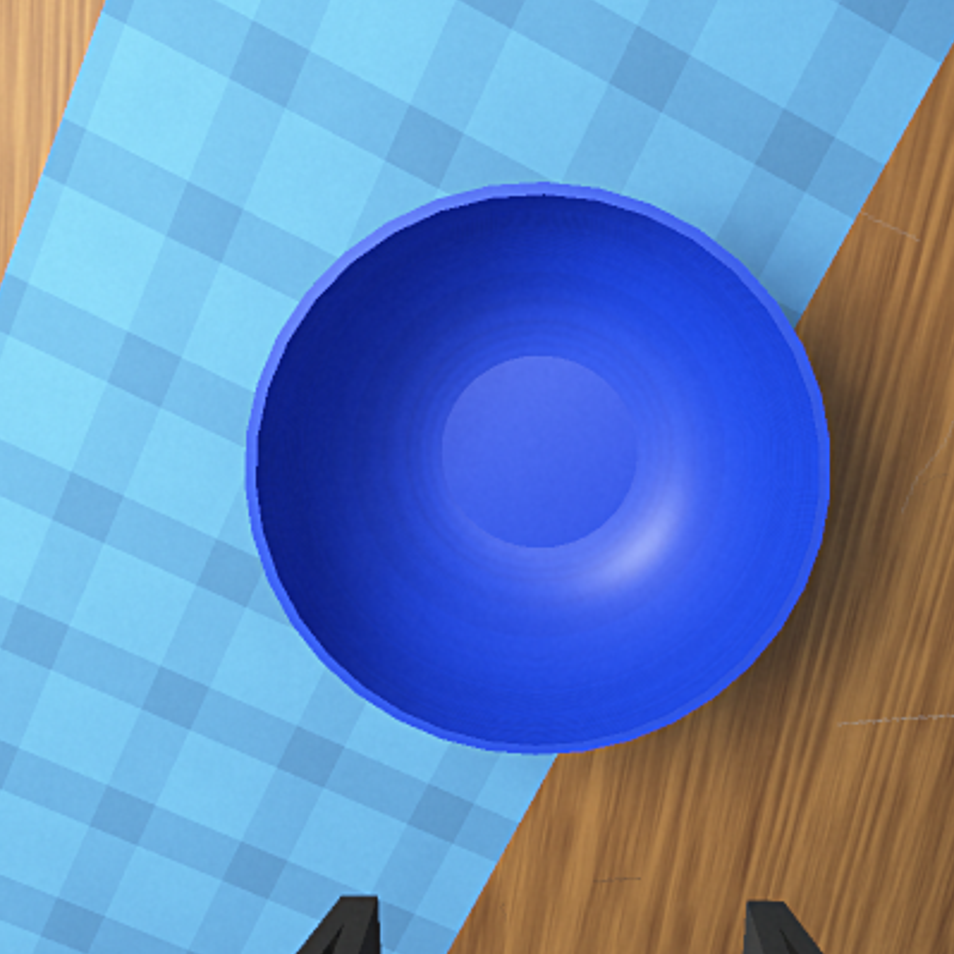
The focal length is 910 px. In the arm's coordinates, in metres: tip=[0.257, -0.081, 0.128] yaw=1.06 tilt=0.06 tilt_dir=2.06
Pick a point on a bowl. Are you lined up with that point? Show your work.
Bowl: at (536, 467)
Where the gripper would land: (547, 499)
Gap right in the picture: about -0.003 m
Gap up in the picture: about 0.011 m
Picture right, in the arm's axes = (cos(yaw), sin(yaw)) = (cos(1.06), sin(1.06)) = (0.489, 0.872)
Picture up, in the arm's axes = (-sin(yaw), cos(yaw)) = (-0.872, 0.489)
Move = gap right * picture right + gap up * picture up = -0.003 * (0.489, 0.872) + 0.011 * (-0.872, 0.489) = (-0.011, 0.003) m
New position = tip + move = (0.257, -0.081) + (-0.011, 0.003) = (0.246, -0.078) m
Length of the move = sqrt((-0.011)^2 + 0.003^2) = 0.011 m
Lined up (within 0.02 m)? 0.011 < 0.02, so yes
